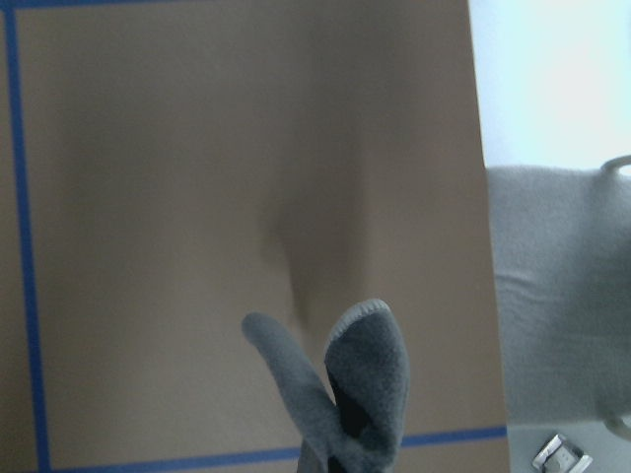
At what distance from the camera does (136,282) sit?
0.391m

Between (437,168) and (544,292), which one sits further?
(544,292)

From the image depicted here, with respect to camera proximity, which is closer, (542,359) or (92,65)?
(92,65)

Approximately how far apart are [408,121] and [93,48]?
28.0cm

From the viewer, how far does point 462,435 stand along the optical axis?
15.93 inches

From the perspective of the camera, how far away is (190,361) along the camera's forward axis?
393 millimetres

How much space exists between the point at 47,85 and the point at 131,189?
114mm

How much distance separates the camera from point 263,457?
396mm

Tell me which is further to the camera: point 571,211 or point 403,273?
point 571,211

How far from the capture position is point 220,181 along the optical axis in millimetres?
396

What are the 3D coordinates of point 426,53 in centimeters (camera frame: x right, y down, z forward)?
(9.7, -16.1, 40.5)

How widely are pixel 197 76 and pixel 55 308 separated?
0.764 feet

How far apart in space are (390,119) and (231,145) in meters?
0.142

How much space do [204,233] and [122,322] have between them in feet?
0.338

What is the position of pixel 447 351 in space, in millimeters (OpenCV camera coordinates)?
(115, 103, 404)

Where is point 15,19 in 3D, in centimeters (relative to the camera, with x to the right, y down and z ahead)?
(-25.8, -18.5, 38.7)

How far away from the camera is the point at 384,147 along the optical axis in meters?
0.402

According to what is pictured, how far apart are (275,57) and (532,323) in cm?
68.5

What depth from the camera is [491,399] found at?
40.6cm

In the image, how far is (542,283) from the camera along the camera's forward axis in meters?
0.828

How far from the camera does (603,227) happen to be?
0.836 meters
